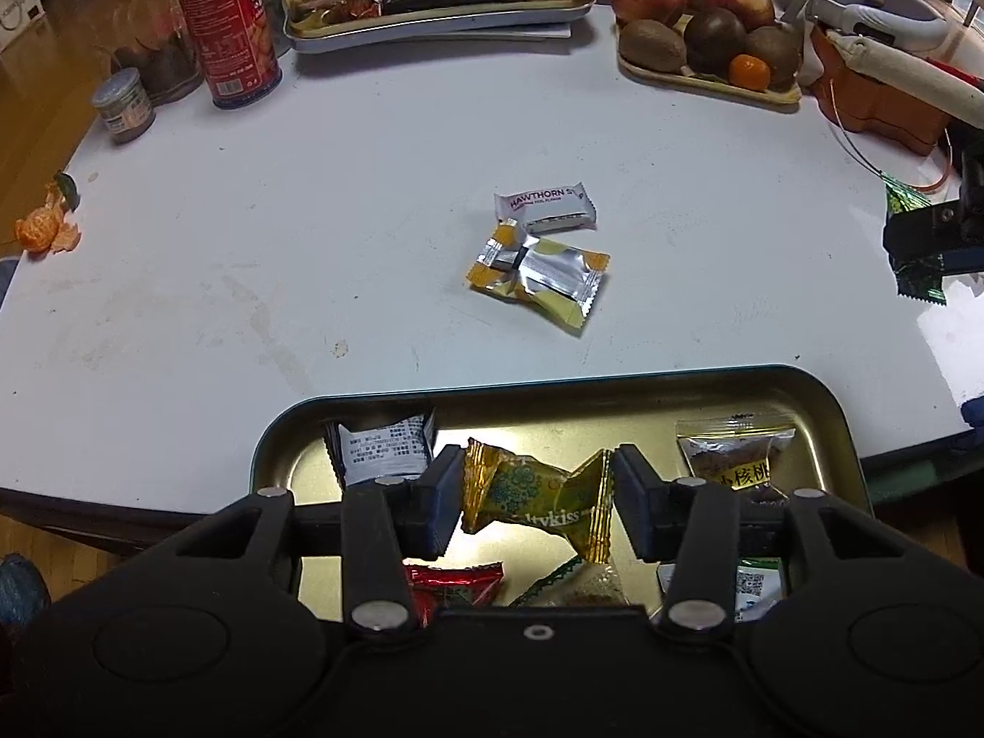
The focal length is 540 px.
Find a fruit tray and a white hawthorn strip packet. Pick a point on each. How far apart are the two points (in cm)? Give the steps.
Fruit tray: at (689, 81), depth ≈ 44.3 cm
White hawthorn strip packet: at (557, 207), depth ≈ 34.8 cm
Difference in the image plane ≈ 19.4 cm
Depth difference = 44.3 - 34.8 = 9.5 cm
Distance = √(difference in the image plane² + depth difference²) = √(19.4² + 9.5²) = 21.6 cm
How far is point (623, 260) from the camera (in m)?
0.345
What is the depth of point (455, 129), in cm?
40.3
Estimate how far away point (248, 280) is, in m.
0.321
